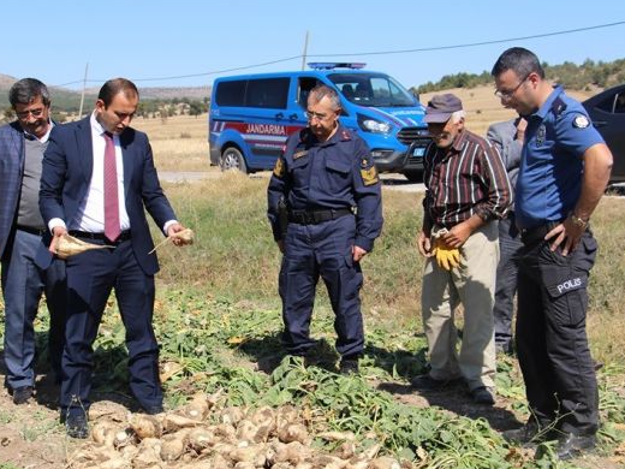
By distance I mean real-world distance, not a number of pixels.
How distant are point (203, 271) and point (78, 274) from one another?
5.37 metres

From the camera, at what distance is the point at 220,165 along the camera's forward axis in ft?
56.4

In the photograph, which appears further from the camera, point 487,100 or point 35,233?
point 487,100

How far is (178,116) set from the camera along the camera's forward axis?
77387mm

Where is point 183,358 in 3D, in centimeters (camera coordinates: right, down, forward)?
(-89, 86, 609)

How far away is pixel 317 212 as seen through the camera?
18.7ft

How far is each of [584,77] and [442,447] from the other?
5024cm

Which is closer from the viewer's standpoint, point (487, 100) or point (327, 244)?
point (327, 244)

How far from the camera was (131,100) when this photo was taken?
474 centimetres

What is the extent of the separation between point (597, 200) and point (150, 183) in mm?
2491

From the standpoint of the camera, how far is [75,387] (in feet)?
16.4

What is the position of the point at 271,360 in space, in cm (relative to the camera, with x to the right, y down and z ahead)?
(-30, 91, 641)

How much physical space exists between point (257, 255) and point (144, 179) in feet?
16.8

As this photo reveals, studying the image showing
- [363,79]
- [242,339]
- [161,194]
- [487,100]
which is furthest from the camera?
[487,100]

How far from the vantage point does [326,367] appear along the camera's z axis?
20.4 ft

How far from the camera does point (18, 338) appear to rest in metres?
5.66

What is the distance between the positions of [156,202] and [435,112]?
1.74 meters

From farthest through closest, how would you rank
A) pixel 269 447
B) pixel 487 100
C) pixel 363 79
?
pixel 487 100, pixel 363 79, pixel 269 447

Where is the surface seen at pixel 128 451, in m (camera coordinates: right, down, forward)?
(-0.94, 1.10, 4.48)

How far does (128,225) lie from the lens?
4.95 meters

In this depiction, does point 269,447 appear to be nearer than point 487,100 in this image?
Yes

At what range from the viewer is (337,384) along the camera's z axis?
17.4 feet

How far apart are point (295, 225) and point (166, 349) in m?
1.40
